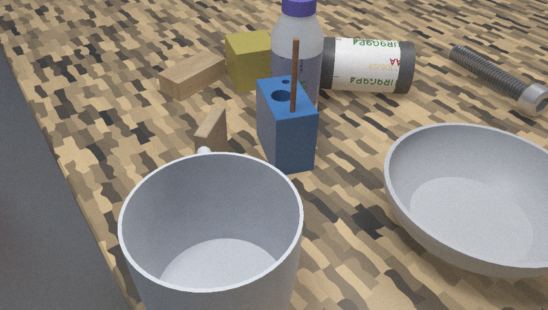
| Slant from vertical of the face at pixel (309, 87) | 0 degrees |
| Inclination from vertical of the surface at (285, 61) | 0 degrees |
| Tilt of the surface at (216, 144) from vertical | 0 degrees |
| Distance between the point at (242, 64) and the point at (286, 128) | 136 millimetres |
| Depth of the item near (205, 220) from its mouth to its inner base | 78 millimetres |
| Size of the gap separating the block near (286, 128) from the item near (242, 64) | 74 millimetres |
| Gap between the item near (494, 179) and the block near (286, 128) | 57 millimetres |
